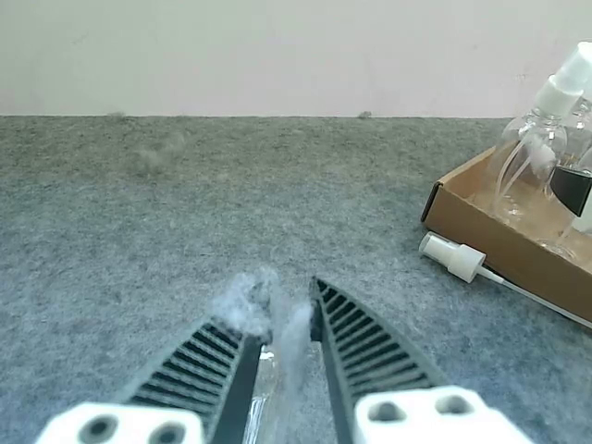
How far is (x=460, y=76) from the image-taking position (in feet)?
1.544

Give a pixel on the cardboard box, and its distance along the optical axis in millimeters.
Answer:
[500,241], 286 millimeters

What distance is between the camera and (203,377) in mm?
91

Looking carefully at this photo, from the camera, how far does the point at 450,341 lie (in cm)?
24.8

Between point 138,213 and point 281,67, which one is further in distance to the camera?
point 281,67

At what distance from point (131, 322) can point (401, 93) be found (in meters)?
0.372

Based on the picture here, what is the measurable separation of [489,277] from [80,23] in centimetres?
38.3

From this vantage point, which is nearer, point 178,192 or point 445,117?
point 178,192

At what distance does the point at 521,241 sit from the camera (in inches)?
10.81

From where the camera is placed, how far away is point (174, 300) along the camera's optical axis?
9.79 inches

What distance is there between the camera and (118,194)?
1.046 ft

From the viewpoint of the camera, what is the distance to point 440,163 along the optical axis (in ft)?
1.355

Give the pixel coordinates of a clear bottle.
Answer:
(281, 345)

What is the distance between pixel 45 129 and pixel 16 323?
218mm

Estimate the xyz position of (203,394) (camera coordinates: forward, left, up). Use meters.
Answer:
(0.086, 0.019, -0.036)

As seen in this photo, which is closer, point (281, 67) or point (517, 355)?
point (517, 355)

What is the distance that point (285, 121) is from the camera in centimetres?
44.0

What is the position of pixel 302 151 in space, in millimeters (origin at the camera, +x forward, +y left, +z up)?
(401, -6, 68)

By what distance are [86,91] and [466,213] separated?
0.350 metres
